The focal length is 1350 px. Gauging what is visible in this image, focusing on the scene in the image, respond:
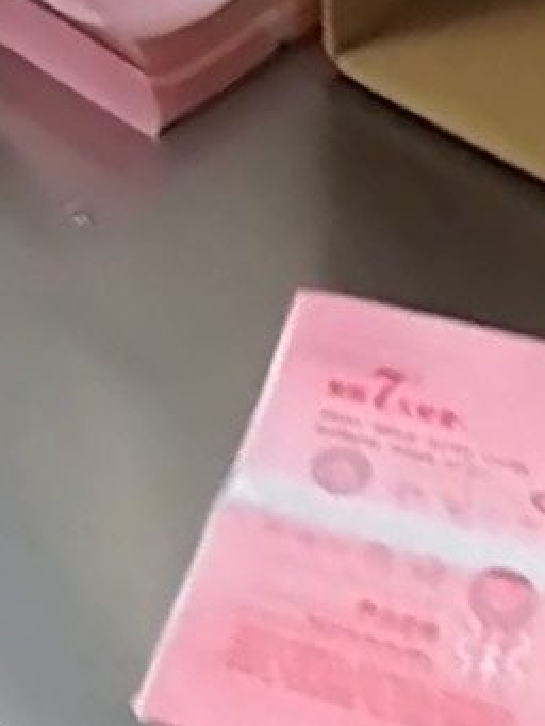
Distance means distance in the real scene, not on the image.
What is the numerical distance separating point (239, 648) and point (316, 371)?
4.13 inches

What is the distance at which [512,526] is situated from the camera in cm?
43.6

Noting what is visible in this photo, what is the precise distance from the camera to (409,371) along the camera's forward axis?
46.9 cm

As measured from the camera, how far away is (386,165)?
65.4 cm

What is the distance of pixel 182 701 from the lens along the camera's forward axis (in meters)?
0.396

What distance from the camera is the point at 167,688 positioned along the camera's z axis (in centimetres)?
39.8

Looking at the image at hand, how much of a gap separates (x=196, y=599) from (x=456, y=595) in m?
0.077

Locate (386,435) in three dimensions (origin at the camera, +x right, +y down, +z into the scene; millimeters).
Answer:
(38, 23, 457)

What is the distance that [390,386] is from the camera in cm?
46.5

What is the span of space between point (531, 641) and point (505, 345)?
0.338 ft

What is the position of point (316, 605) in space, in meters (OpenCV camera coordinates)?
(0.013, 0.072, 0.414)

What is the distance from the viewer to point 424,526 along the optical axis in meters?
0.431

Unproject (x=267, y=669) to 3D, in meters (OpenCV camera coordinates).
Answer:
(-0.002, 0.088, 0.402)

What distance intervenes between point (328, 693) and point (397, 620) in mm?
31

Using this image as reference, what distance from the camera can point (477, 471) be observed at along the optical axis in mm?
448

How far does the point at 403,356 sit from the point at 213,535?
97 mm

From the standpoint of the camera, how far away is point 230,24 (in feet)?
1.904

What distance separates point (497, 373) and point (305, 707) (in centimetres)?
13.2
